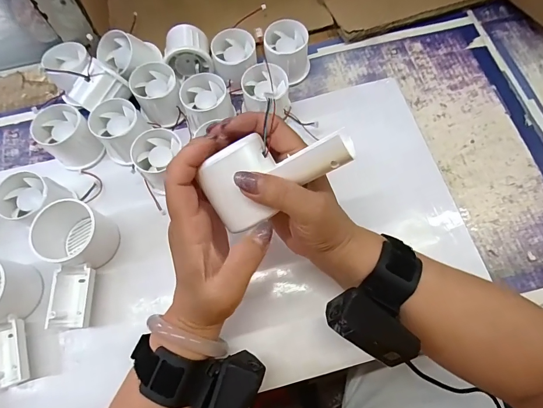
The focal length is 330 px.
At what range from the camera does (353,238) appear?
0.265m

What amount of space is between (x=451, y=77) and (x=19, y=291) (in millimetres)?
531

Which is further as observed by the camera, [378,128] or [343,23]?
[343,23]

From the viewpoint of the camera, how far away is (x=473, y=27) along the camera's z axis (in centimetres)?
43.0

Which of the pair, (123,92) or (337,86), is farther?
(337,86)

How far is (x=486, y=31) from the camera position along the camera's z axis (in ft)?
1.415

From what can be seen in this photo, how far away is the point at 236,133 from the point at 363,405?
414mm

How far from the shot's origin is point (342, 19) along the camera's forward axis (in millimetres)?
431

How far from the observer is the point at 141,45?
1.284 ft

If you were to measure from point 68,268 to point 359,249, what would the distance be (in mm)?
275

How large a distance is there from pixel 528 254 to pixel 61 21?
55.1 centimetres

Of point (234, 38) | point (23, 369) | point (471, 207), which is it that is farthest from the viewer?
point (234, 38)

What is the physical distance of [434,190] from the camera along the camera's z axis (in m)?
0.358

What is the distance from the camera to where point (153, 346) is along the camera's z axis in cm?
25.8

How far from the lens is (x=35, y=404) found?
305mm

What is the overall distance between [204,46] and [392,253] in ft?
1.005

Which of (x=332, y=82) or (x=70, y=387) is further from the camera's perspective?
(x=332, y=82)

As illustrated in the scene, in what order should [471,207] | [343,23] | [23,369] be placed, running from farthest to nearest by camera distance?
1. [343,23]
2. [471,207]
3. [23,369]

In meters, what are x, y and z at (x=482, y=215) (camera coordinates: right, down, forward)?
(0.222, 0.013, 0.348)

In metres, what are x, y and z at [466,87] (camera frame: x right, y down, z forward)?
(0.236, -0.141, 0.400)

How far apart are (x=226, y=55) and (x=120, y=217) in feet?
0.721

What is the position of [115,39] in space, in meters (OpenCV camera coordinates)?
(-0.177, -0.186, 0.374)

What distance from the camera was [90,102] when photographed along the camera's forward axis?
35.8cm
